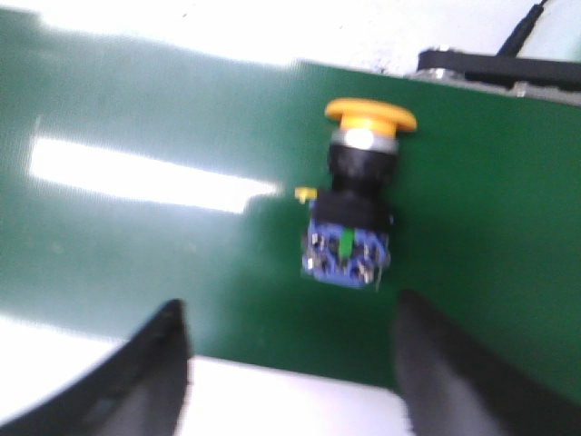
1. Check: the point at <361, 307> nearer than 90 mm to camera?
Nope.
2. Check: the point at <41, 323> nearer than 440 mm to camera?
Yep.
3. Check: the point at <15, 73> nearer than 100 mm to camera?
Nope.
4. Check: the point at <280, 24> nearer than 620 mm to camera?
Yep.
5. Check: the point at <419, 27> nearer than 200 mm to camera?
Nope.
